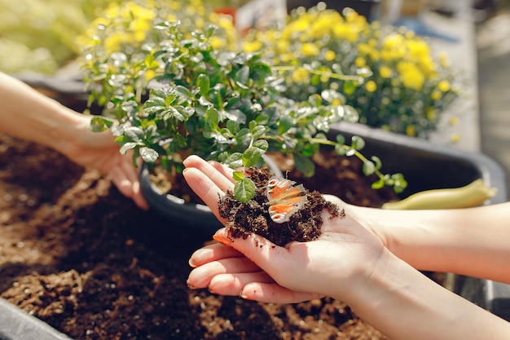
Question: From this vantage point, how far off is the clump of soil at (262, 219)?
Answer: 397 mm

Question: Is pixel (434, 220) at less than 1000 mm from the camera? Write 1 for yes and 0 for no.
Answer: 1

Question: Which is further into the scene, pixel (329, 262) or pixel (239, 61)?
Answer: pixel (239, 61)

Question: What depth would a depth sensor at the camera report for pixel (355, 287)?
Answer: 400 mm

